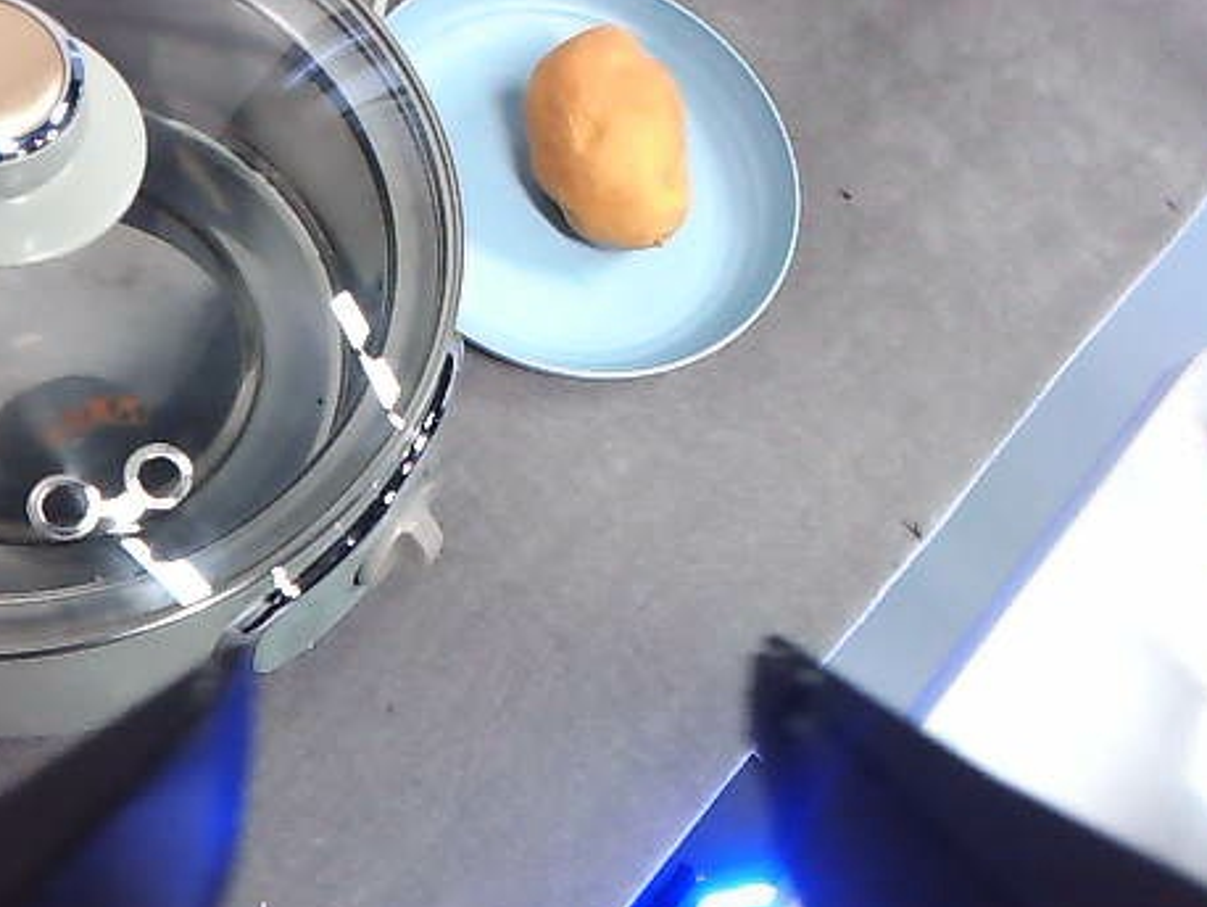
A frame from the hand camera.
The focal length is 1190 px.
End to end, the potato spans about 3.6 in.
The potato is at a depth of 18.5 in.
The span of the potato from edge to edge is 2.5 in.
